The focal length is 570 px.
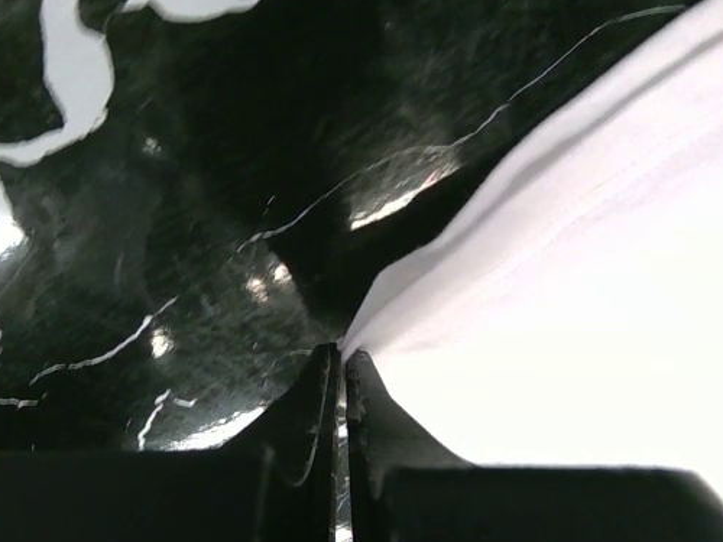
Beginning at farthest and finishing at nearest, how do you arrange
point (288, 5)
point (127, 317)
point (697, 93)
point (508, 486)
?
point (127, 317), point (697, 93), point (288, 5), point (508, 486)

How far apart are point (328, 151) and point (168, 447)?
4.75 inches

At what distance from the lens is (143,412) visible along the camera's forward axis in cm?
17.1

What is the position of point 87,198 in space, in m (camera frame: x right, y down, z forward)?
(-0.060, -0.016, 0.122)

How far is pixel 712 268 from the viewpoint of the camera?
15.3cm

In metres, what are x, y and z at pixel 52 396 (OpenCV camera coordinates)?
(-0.090, 0.037, 0.161)

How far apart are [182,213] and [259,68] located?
0.038 m

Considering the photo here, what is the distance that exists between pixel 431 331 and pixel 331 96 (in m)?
0.072

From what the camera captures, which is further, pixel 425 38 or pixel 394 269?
pixel 394 269

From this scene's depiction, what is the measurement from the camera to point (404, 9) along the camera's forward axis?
0.343 ft

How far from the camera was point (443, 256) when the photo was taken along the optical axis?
5.65 inches

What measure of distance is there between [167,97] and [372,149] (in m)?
0.043

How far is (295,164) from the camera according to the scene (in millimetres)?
122

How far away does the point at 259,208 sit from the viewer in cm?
12.9

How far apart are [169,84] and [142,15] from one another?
1.3 cm

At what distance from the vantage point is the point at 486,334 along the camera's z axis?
6.27 inches

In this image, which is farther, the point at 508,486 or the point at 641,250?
the point at 641,250

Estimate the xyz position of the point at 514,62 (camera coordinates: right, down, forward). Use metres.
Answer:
(0.030, -0.042, 0.114)

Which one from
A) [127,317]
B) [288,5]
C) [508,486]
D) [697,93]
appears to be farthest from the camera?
[127,317]

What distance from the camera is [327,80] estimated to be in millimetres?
111

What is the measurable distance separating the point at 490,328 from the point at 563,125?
0.194 ft

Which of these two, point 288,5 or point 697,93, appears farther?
point 697,93

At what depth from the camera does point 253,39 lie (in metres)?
0.104
